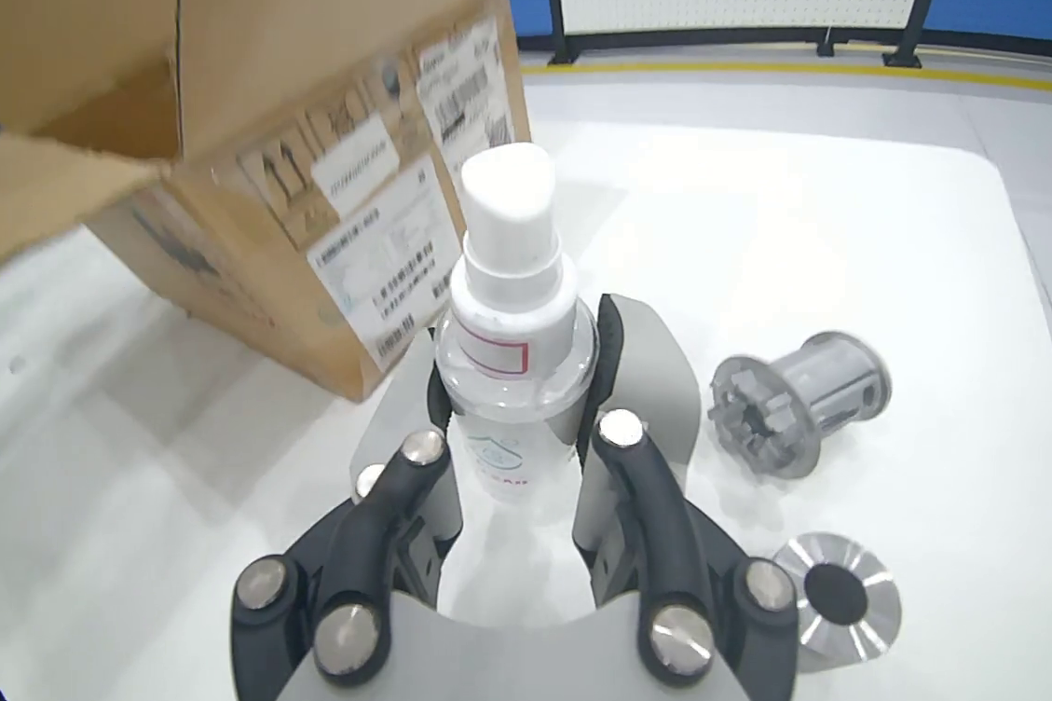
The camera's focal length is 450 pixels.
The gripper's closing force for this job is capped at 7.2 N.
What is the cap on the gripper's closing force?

7.2 N

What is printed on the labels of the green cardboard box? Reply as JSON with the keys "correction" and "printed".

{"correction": "the cardboard box is brown, not green", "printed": "barcodes and text"}

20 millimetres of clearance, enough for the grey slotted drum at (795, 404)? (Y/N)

N.

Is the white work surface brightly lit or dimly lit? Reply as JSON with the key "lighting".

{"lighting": "brightly lit"}

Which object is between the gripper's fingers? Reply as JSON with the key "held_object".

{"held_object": "clear bottle with a white top"}

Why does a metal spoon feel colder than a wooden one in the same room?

Metal conducts heat away from your hand faster than wood does.

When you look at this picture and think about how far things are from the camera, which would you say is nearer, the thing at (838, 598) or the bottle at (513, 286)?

The bottle.

